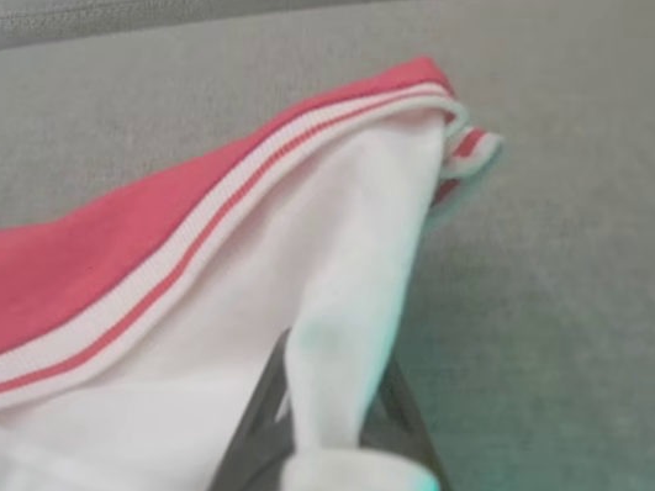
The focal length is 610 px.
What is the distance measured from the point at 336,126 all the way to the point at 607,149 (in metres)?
0.103

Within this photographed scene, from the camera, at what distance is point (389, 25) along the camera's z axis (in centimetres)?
27.6

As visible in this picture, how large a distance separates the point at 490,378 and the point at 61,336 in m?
0.100

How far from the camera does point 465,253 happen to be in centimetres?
16.4

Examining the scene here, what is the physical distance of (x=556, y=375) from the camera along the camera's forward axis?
0.136 m

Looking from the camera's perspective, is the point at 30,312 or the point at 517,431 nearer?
the point at 517,431

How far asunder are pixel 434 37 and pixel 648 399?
178 mm

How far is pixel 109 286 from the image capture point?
5.79 inches

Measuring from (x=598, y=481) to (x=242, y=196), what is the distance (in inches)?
3.76

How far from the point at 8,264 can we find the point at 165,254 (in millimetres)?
53

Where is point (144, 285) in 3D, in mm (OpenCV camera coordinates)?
(-43, 10, 142)

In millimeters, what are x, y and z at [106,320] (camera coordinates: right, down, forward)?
(-52, 18, 141)

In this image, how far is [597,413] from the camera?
0.129 m

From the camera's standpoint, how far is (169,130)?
22.0cm

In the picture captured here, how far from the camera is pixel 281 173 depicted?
0.135 metres

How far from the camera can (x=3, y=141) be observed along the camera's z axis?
0.753 ft

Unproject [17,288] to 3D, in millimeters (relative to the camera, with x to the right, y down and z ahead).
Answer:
(-81, 11, 158)

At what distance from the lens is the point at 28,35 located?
17.85 inches
